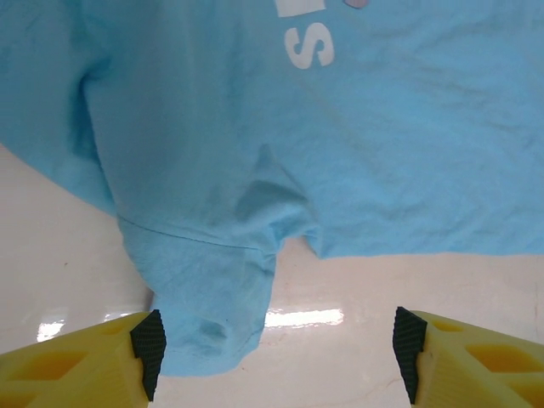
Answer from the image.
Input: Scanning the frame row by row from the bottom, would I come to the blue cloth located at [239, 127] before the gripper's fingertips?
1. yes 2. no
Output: 2
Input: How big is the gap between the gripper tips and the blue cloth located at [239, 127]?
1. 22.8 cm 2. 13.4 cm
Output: 2
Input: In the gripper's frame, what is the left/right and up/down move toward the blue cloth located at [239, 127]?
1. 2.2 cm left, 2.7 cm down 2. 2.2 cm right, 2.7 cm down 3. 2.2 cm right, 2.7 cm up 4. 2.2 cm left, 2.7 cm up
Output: 4
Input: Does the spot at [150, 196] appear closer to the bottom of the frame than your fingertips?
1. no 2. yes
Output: 1
